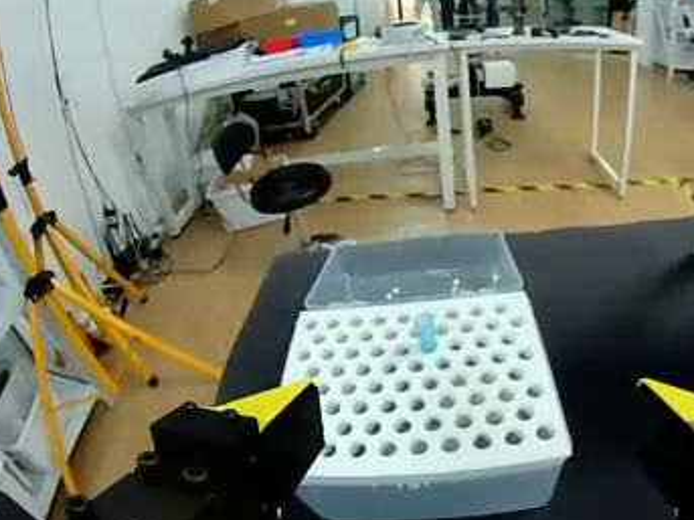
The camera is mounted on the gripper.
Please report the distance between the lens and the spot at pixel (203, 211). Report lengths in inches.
95.5

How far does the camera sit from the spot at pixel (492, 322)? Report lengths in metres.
0.211

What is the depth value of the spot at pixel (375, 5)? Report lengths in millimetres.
4893

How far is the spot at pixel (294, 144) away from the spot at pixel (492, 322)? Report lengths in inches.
117.8

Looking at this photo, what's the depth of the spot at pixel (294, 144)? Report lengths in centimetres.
304.1

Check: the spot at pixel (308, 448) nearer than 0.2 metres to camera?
yes

